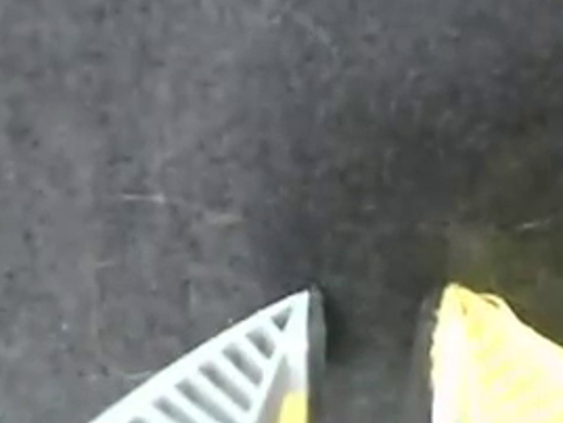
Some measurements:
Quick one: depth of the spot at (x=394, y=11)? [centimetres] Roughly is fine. The camera is 12 centimetres from the spot at (x=394, y=11).
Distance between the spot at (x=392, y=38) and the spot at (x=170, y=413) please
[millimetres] Just about 53 millimetres.
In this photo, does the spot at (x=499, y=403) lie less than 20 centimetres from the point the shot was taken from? Yes.
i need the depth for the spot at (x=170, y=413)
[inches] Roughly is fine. The depth is 4 inches.
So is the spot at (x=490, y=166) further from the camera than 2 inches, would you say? Yes.
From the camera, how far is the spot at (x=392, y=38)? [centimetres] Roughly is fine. 12 centimetres, roughly.
